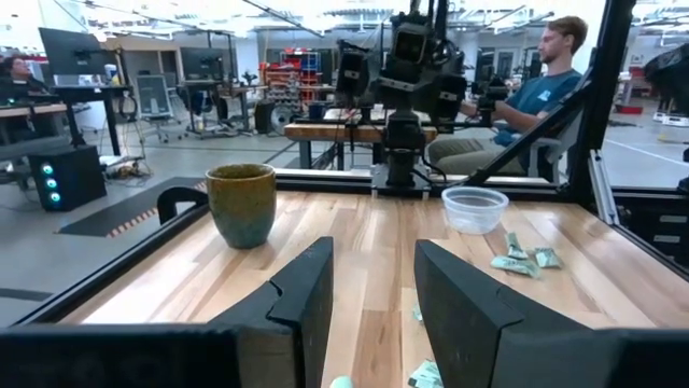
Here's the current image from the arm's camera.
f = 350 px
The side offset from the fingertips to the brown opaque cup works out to 6 inches to the left.
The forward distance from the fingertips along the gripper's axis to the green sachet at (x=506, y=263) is 13 inches.
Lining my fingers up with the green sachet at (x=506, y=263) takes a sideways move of 8 inches to the right.
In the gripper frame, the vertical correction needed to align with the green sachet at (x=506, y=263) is 8 inches down.
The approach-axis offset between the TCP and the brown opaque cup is 14 inches.
